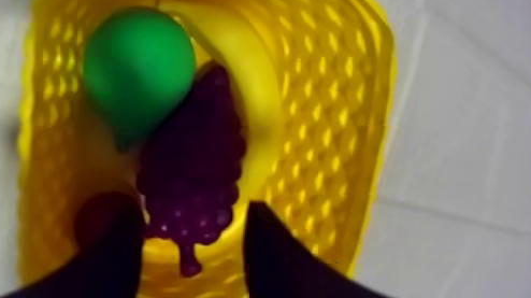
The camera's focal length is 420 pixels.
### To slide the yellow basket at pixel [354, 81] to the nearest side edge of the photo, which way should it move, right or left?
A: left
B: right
B

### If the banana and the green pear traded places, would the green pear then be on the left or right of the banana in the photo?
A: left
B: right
B

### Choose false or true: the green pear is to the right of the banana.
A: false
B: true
A

